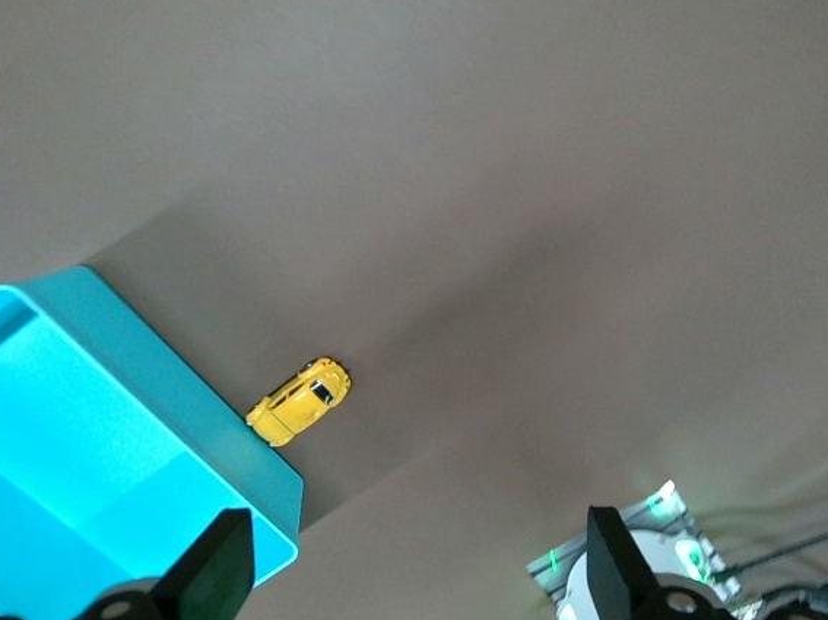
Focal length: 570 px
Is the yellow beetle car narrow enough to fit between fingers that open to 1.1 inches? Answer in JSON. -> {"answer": false}
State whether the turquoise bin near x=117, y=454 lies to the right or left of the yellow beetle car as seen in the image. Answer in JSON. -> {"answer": "left"}
